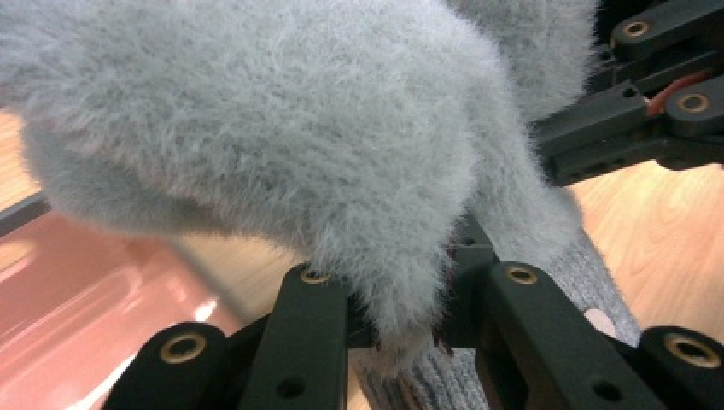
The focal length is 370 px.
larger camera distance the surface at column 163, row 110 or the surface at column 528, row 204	The surface at column 528, row 204
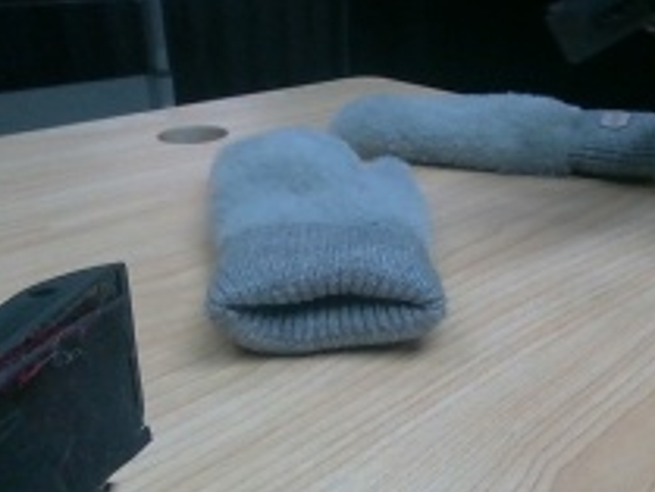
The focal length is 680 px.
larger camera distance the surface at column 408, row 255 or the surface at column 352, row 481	The surface at column 408, row 255
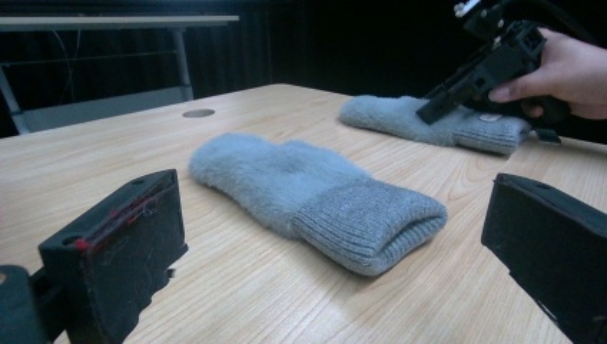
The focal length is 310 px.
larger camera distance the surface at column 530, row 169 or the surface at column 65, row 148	The surface at column 65, row 148
